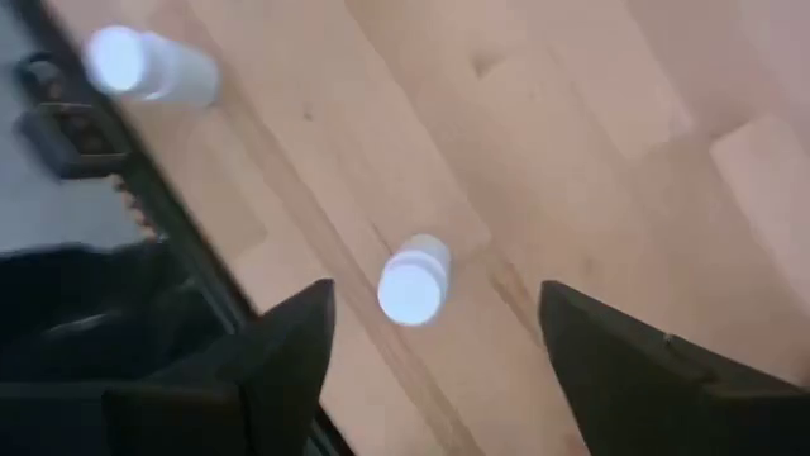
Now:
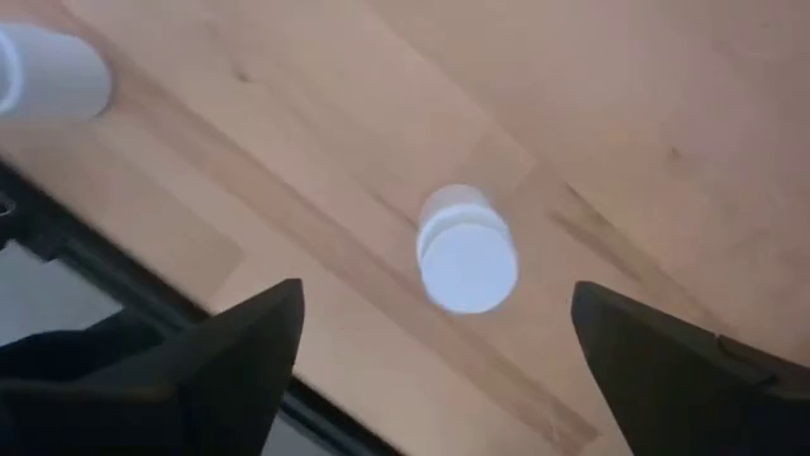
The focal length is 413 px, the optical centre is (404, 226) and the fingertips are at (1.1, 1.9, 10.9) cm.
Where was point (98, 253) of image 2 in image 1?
[164, 199]
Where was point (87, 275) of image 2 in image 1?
[147, 212]
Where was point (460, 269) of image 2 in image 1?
[402, 292]
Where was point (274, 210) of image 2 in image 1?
[299, 212]
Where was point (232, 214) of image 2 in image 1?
[269, 205]
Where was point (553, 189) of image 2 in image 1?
[497, 259]
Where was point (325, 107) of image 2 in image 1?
[356, 152]
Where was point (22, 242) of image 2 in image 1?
[122, 177]
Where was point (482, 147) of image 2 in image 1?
[456, 214]
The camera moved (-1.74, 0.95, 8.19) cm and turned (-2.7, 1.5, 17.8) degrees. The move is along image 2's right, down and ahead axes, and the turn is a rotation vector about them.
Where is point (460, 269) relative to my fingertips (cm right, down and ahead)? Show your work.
Same point in image 1: (402, 292)
Lens distortion: small
With the camera's turn undone = (402, 292) rotated by (2.7, -1.5, -17.8) degrees = (409, 272)
Shift in x = 409 - 460 = -51 px
Pixels from centre = 409 - 404 = 5 px
Depth = (focal length * move right - pixels from centre * move ahead) / shift = (413 * (-1.74) - 5 * 8.19) / (-51) = (-718.62 - 40.95) / (-51) = -759.57 / (-51) = 14.9 cm
Right of the camera = (x - centre x) * depth / focal length = (460 - 404) * 14.9 / 413 = 2.0 cm
Down from the camera = (y - centre y) * depth / focal length = (269 - 226) * 14.9 / 413 = 1.6 cm
From the fingertips = (right, down, depth) - fingertips = (2.0, 1.6, 14.9) - (1.1, 1.9, 10.9) = (0.9, -0.3, 4.0) cm
Between the fingers? no
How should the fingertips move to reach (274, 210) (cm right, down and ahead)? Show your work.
Same point in image 1: (299, 212)
Lens distortion: small
With the camera's turn undone = (299, 212) rotated by (2.7, -1.5, -17.8) degrees = (285, 227)
Shift in y = 227 - 210 = 17 px
Pixels from centre = 227 - 226 = 1 px
Depth = (focal length * move down - pixels from centre * move ahead) / shift = (413 * 0.95 - 1 * 8.19) / 17 = (392.35 - 8.19) / 17 = 384.16 / 17 = 22.6 cm
Right of the camera = (x - centre x) * depth / focal length = (274 - 404) * 22.6 / 413 = -7.1 cm
Down from the camera = (y - centre y) * depth / focal length = (210 - 226) * 22.6 / 413 = -0.9 cm
From the fingertips = (right, down, depth) - fingertips = (-7.1, -0.9, 22.6) - (1.1, 1.9, 10.9) = (-8.2, -2.8, 11.7) cm
Between the fingers? no
